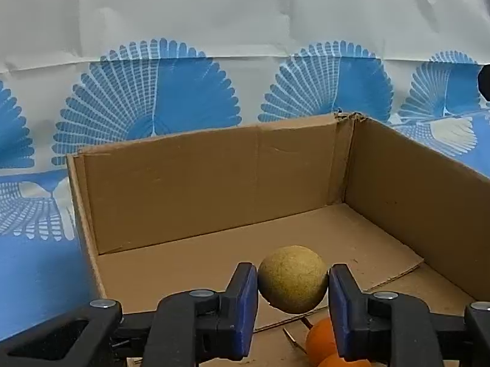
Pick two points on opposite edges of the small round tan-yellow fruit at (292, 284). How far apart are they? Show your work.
Actual size ≈ 2.2 cm
Edges: (292, 245), (292, 313)
Size in the image = 313 − 245 = 68 px
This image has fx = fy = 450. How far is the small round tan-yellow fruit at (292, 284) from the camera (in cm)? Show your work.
Distance from the camera = focal length × actual size ÷ size in the image = 450 × 2.2 ÷ 68 = 14.6 cm
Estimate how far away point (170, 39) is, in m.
0.592
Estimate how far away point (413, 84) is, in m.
0.848
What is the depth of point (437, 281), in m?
0.382
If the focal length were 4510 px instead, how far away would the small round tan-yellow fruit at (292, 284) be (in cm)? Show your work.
Distance from the camera = focal length × actual size ÷ size in the image = 4510 × 2.2 ÷ 68 = 145.9 cm
